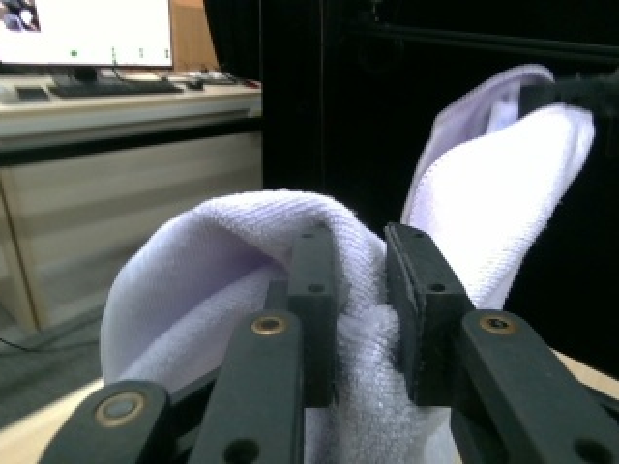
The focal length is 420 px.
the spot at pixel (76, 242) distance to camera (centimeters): 143.6
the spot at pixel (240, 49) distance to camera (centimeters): 197.6
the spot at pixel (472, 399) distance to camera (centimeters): 6.9
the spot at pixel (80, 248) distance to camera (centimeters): 145.5
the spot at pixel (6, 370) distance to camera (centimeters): 126.9
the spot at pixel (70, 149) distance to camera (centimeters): 105.4
